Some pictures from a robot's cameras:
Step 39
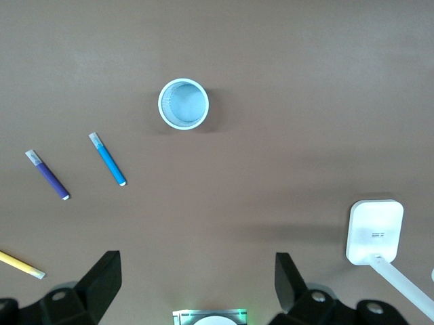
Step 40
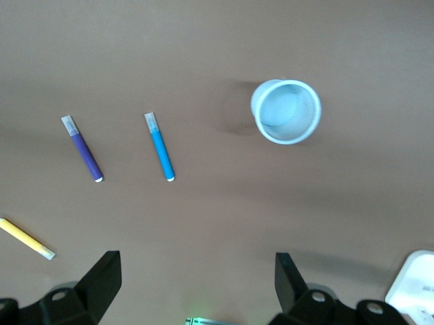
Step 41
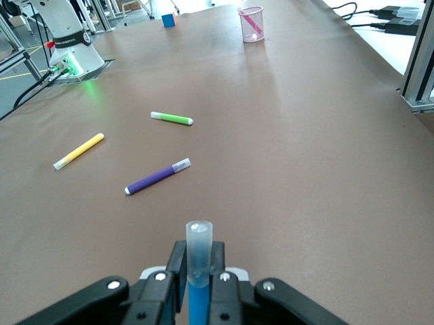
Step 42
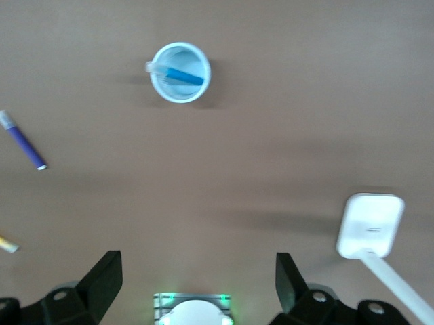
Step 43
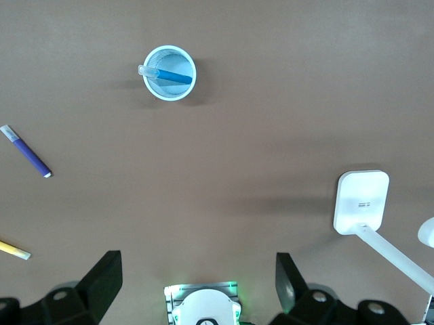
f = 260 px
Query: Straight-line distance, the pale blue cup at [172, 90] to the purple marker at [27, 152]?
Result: 33.8 centimeters
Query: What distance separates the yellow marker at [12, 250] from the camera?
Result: 62.5 centimeters
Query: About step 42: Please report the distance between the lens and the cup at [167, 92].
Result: 43.3 centimeters
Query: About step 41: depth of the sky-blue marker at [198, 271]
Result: 14.6 centimeters
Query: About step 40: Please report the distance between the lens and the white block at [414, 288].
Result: 57.6 centimeters
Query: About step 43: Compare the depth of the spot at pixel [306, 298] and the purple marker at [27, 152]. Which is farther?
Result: The purple marker at [27, 152]
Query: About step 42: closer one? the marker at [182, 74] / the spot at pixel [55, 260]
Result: The marker at [182, 74]
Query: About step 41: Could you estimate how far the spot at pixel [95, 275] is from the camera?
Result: 37.3 centimeters
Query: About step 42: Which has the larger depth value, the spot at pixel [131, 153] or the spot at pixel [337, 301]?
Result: The spot at pixel [131, 153]
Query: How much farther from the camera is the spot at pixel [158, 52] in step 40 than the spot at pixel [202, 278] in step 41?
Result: 28.2 centimeters
